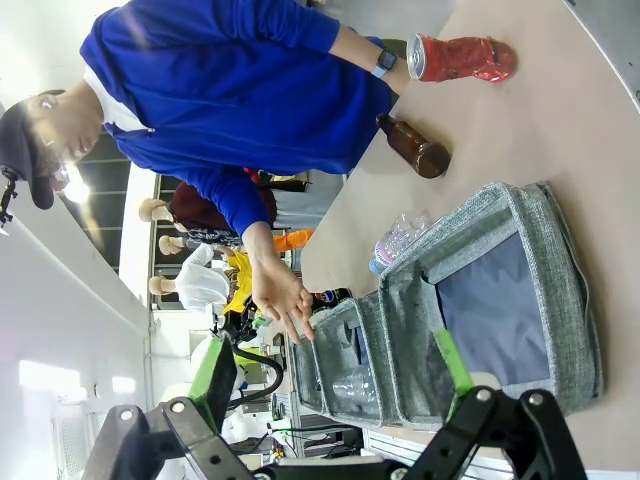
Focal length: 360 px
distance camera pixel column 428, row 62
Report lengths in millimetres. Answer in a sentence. Pixel column 428, row 62 is at a depth of 319mm.
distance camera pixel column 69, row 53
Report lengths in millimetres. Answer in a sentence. Pixel column 69, row 53 is at a depth of 2945mm.
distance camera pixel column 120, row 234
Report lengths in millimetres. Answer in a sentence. Pixel column 120, row 234 is at a depth of 5052mm.
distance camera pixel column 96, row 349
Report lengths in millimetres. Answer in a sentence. Pixel column 96, row 349 is at a depth of 3060mm.
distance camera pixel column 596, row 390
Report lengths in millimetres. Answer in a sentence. Pixel column 596, row 390 is at a depth of 237mm.
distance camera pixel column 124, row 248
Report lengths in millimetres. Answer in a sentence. Pixel column 124, row 248 is at a depth of 5082mm.
